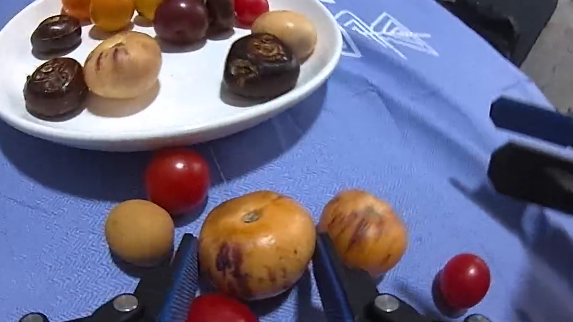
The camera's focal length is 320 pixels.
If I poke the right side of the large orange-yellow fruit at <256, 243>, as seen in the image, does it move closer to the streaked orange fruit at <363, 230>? No.
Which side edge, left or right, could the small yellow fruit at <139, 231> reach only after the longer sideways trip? Right.
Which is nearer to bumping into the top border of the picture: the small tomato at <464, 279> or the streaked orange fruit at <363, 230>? The streaked orange fruit.
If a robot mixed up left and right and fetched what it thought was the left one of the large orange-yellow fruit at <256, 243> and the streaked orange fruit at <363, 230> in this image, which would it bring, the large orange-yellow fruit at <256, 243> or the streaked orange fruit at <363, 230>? The streaked orange fruit.
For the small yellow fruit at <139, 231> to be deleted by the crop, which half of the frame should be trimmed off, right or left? Left.
